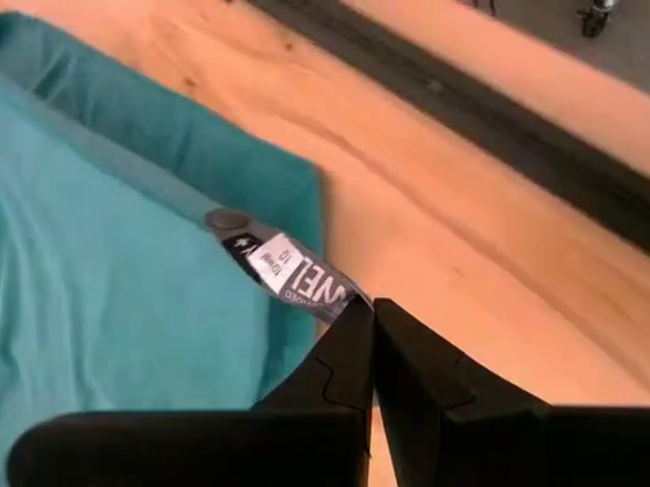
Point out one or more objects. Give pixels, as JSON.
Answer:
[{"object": "white label", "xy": [274, 261]}]

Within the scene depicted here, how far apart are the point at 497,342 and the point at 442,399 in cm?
12.7

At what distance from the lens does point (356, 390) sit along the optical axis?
0.062 meters

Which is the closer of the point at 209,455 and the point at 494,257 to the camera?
the point at 209,455

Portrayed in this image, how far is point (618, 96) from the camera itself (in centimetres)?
14.9

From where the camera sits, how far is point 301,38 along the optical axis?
0.717ft

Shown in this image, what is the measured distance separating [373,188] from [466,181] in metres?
0.042

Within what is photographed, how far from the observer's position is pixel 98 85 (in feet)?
1.012

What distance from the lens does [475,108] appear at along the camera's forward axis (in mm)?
175

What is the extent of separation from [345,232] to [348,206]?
0.040ft

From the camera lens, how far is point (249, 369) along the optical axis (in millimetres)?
226

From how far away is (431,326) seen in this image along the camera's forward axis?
7.40 inches

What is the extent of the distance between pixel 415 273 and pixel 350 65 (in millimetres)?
101

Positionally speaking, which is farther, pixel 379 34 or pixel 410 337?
pixel 379 34

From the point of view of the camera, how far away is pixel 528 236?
0.167m

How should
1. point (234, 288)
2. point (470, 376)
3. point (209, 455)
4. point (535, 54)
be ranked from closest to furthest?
1. point (209, 455)
2. point (470, 376)
3. point (535, 54)
4. point (234, 288)

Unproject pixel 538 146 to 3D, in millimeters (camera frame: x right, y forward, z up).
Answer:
(80, 163, 36)

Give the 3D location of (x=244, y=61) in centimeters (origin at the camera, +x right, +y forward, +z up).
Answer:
(-4.3, 23.8, 9.8)
